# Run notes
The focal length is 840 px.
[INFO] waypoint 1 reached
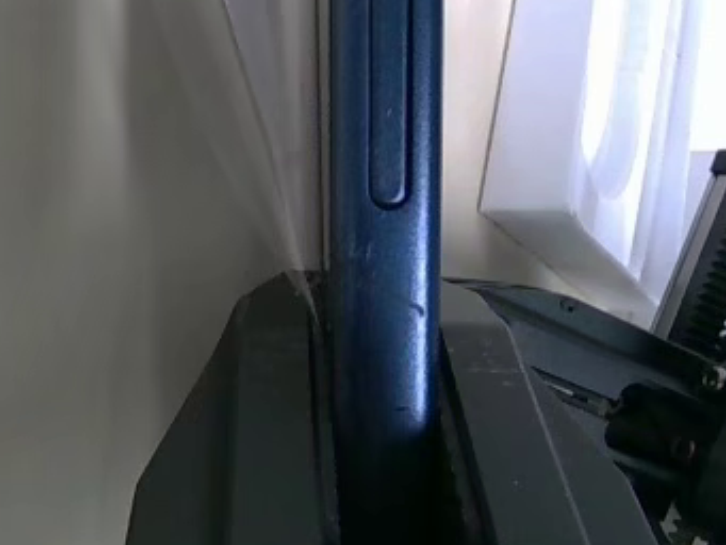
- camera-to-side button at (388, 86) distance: 67 mm
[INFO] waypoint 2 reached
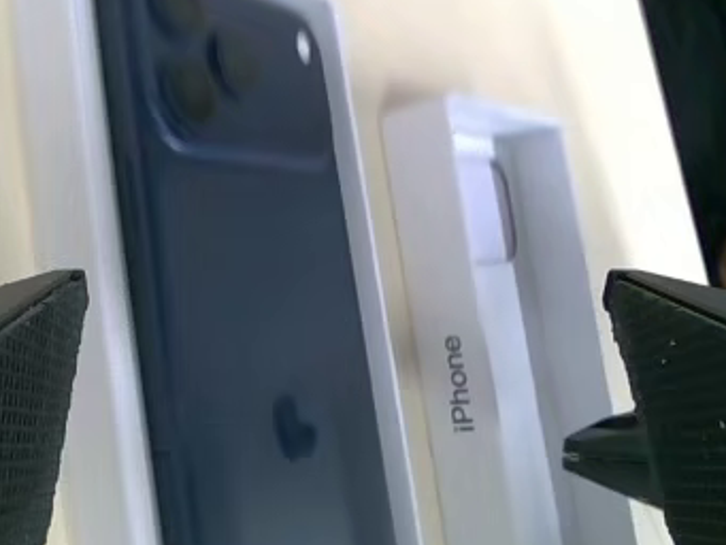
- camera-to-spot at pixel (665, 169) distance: 547 mm
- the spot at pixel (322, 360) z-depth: 198 mm
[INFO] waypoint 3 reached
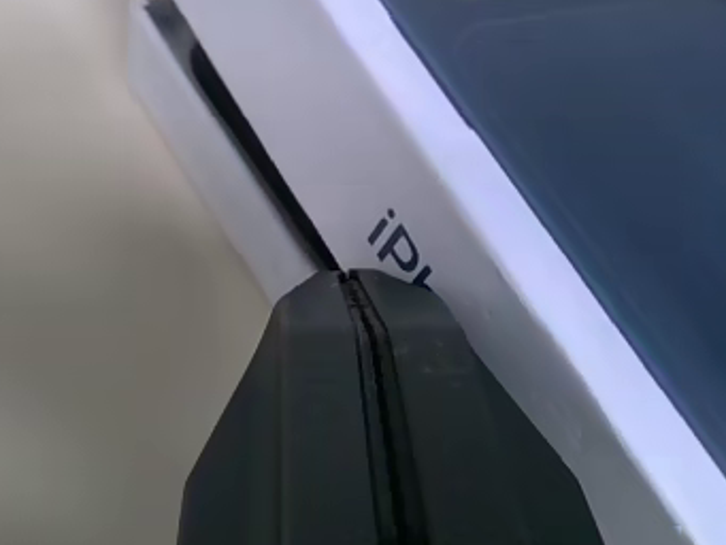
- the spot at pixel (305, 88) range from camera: 105 mm
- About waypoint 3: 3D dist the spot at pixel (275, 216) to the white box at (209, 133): 28 mm
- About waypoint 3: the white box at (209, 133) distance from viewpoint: 144 mm
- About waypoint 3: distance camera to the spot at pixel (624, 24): 127 mm
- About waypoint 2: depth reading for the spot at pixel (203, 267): 167 mm
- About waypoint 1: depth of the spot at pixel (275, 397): 71 mm
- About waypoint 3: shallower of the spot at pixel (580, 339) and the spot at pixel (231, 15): The spot at pixel (580, 339)
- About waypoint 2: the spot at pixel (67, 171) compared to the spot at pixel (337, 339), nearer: The spot at pixel (67, 171)
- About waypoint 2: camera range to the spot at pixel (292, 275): 192 mm
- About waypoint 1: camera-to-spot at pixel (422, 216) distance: 68 mm
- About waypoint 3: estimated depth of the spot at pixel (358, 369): 76 mm
